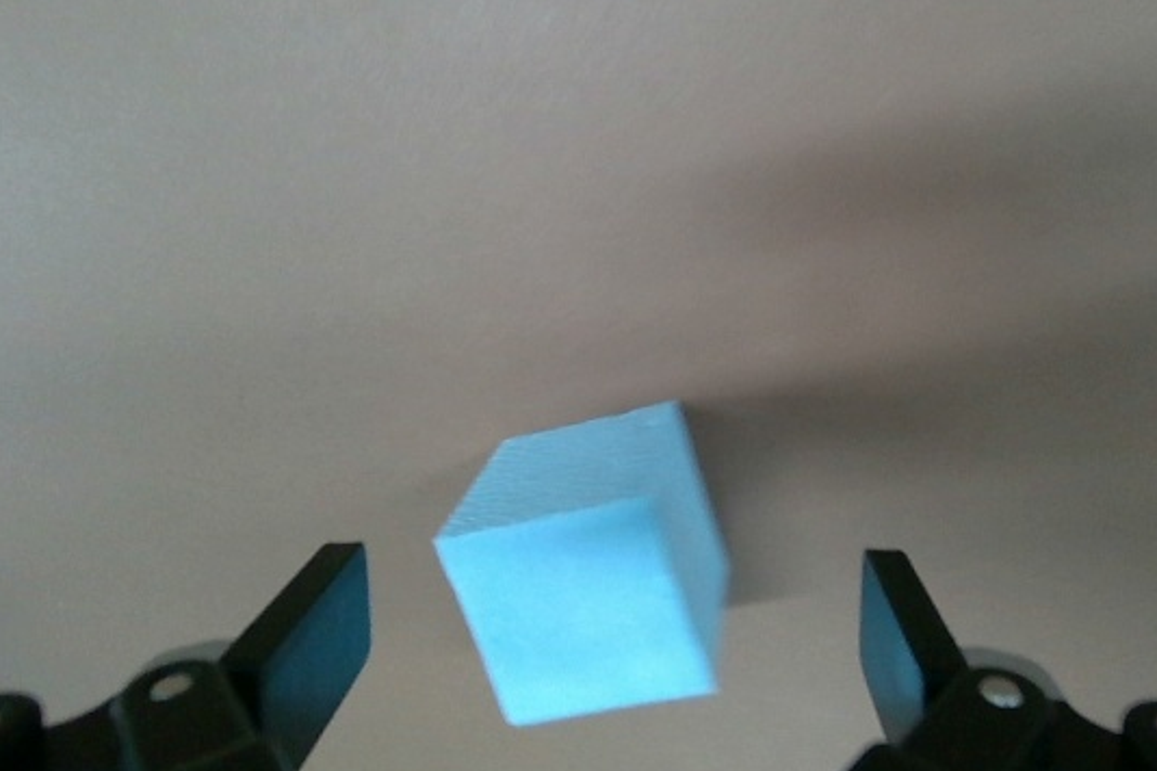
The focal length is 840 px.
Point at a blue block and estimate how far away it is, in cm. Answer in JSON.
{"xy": [596, 585], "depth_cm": 20.7}
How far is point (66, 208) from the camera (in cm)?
27.4
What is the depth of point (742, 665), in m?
0.288
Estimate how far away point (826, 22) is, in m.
0.238
